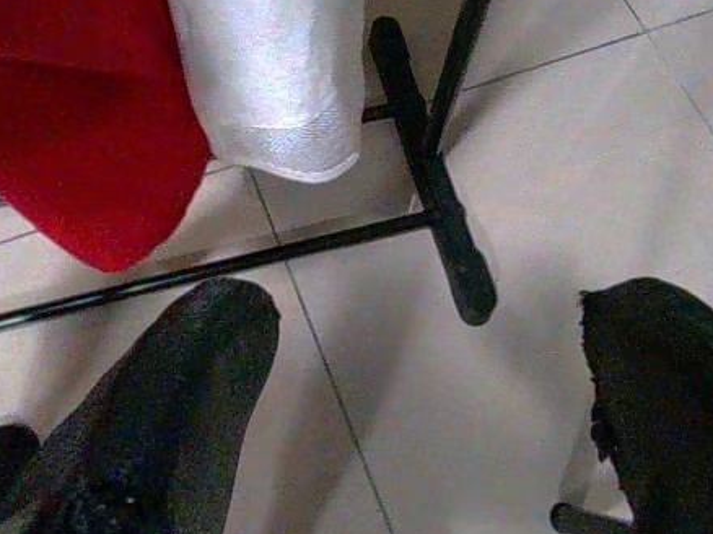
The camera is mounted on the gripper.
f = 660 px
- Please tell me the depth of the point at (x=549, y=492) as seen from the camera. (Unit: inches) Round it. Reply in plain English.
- Relative to the camera, the point at (x=549, y=492) sits at a depth of 26 in.
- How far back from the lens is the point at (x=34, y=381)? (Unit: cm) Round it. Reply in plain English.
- From the lens, the point at (x=34, y=381) is about 66 cm away.
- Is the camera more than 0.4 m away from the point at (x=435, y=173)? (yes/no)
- yes
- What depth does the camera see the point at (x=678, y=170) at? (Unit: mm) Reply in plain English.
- From the lens, the point at (x=678, y=170) is about 776 mm away.
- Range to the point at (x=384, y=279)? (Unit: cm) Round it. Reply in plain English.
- The distance between the lens and the point at (x=384, y=279) is 71 cm.
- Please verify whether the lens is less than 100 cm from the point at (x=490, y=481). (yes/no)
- yes
